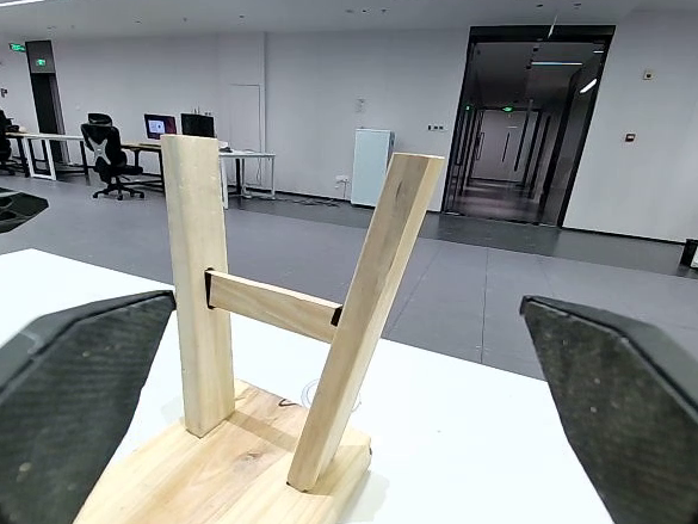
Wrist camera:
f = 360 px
i need the depth for the spot at pixel x=349, y=451
Give it in cm. Roughly is fine.
Answer: 26
What is the depth value of the spot at pixel x=529, y=426? Give it in cm. Roughly is fine.
Answer: 34
What's the distance from my viewpoint to the spot at pixel x=79, y=270? Give it in cm. Roughly is fine.
Answer: 62
Give me the depth of the spot at pixel x=106, y=408. Give it in cm. Roughly is fine.
Answer: 7
whats closer to the camera the spot at pixel x=439, y=166 or the spot at pixel x=326, y=331
Answer: spot at pixel x=439, y=166
Along the viewing direction, how far away is the spot at pixel x=153, y=448? Give it in cm. Roughly is fine.
Answer: 26
